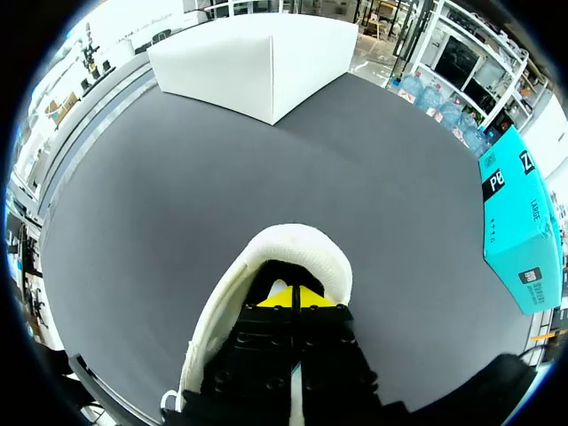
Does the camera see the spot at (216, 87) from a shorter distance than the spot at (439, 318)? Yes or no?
no
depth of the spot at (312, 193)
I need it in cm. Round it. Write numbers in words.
twenty-one centimetres
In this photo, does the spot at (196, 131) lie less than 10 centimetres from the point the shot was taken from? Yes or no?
no
